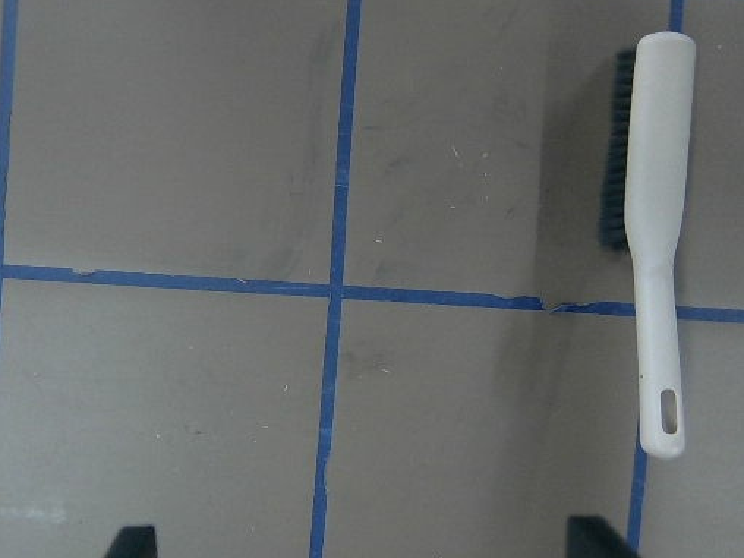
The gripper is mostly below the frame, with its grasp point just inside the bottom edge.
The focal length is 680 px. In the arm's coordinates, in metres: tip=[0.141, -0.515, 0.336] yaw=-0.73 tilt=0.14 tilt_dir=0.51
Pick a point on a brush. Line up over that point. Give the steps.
Brush: at (652, 91)
Spot straight below the gripper: (307, 383)
Error right in the picture ≈ 0.227 m
Error up in the picture ≈ 0.191 m
Picture right, in the arm's axes = (cos(yaw), sin(yaw)) = (cos(-0.73), sin(-0.73)) = (0.745, -0.667)
Picture up, in the arm's axes = (-sin(yaw), cos(yaw)) = (0.667, 0.745)
Move = error right × picture right + error up × picture up = 0.227 × (0.745, -0.667) + 0.191 × (0.667, 0.745) = (0.297, -0.009) m
Target = tip + move = (0.141, -0.515) + (0.297, -0.009) = (0.438, -0.524) m
Distance to move = √(0.297² + (-0.009)²) = 0.297 m
Already lined up (within 0.02 m)? 0.297 ≥ 0.02, so no
